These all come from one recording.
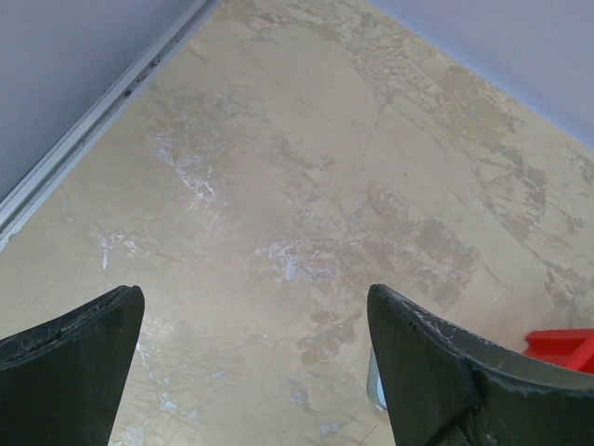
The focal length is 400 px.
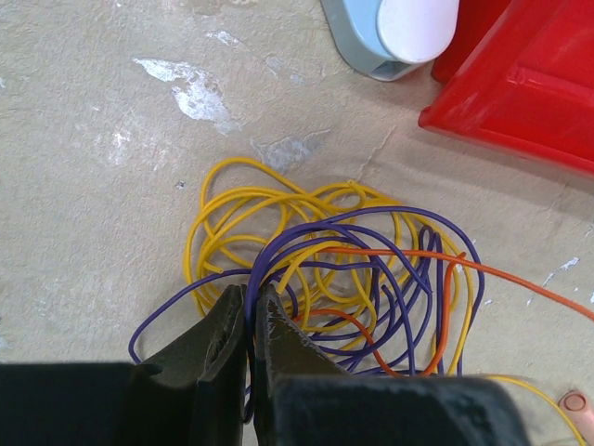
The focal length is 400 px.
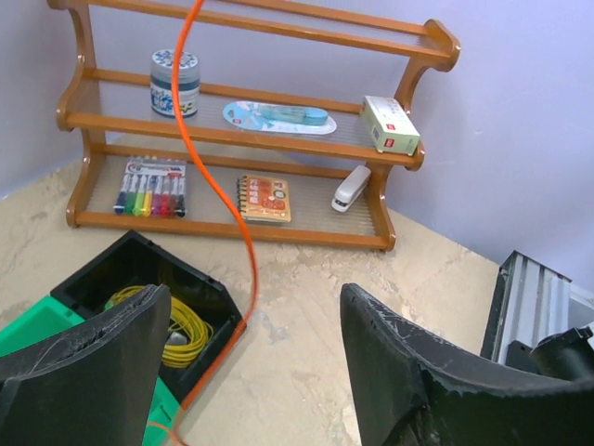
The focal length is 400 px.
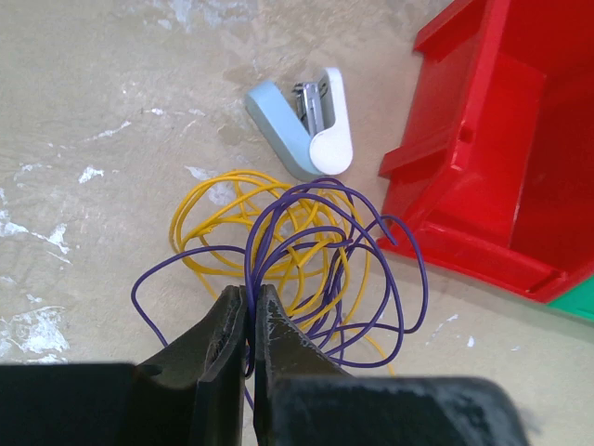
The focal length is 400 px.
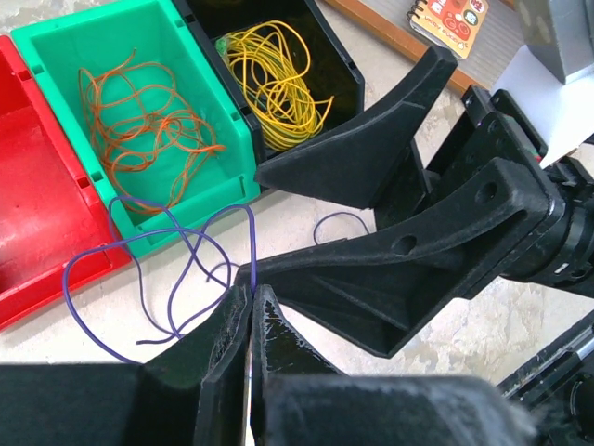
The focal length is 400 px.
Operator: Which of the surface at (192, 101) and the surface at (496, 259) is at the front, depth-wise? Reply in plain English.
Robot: That would be the surface at (496, 259).
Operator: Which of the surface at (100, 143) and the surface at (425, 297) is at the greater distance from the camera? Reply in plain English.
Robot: The surface at (100, 143) is the more distant one.
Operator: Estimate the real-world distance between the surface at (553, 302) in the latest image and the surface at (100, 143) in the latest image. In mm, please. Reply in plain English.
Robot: It's about 509 millimeters.
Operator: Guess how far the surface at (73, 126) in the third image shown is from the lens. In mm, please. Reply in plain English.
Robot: It's 484 millimeters away.
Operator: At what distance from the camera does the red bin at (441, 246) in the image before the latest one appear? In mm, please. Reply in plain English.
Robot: 228 millimeters from the camera.
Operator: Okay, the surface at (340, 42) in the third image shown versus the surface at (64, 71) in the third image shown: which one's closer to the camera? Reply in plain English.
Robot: Looks like the surface at (340, 42) in the third image shown.
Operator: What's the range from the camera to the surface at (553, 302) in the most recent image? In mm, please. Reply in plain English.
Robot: I'd estimate 469 millimeters.
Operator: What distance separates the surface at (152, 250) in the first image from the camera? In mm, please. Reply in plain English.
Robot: The camera is 356 millimeters from the surface at (152, 250) in the first image.
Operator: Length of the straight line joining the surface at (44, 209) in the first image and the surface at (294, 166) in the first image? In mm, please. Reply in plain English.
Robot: It's about 240 millimeters.
